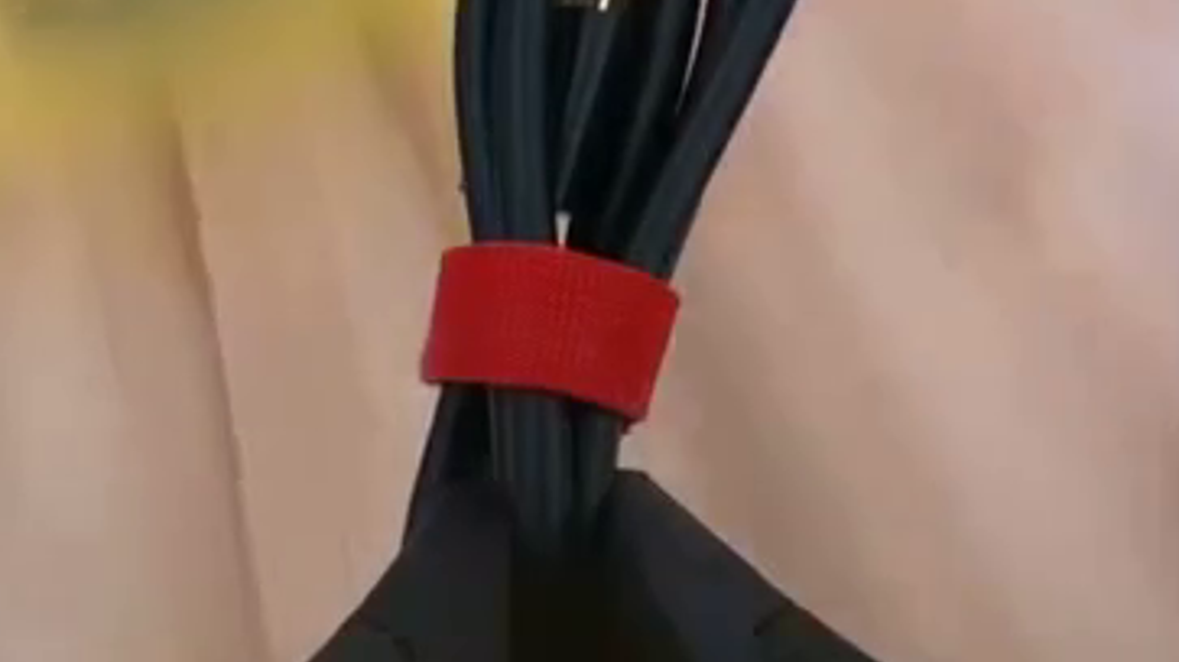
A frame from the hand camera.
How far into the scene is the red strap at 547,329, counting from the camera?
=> 9.6 centimetres
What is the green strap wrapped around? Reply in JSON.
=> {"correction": "The strap is red, not green.", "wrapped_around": "a bundle of black cables"}
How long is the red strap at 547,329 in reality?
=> 2.3 centimetres
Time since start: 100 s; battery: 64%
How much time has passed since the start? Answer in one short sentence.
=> 100 s have passed since the start.
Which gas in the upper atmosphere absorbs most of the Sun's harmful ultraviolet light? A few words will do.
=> Ozone
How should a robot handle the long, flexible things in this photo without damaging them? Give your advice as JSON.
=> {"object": "cables", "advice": "Grip the bundle gently but firmly, and avoid sharp bends or hard pulls."}
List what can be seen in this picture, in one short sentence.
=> I can see a bundle of cables, a strap, dark gripper jaws, a pale folded surface and a blurry yellow area.
